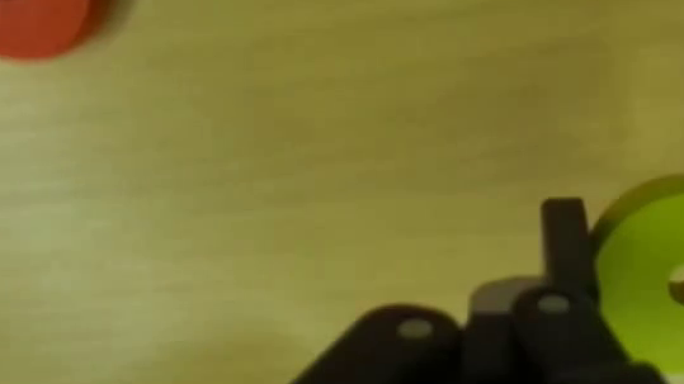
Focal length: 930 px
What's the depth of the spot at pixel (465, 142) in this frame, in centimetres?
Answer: about 21.2 centimetres
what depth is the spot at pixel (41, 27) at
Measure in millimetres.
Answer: about 207 millimetres
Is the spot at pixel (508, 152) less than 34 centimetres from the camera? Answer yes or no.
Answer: yes
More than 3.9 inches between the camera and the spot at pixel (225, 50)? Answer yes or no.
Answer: yes
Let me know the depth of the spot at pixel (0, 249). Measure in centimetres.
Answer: about 24.6 centimetres
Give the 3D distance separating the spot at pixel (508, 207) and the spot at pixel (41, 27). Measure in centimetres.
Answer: about 10.8 centimetres
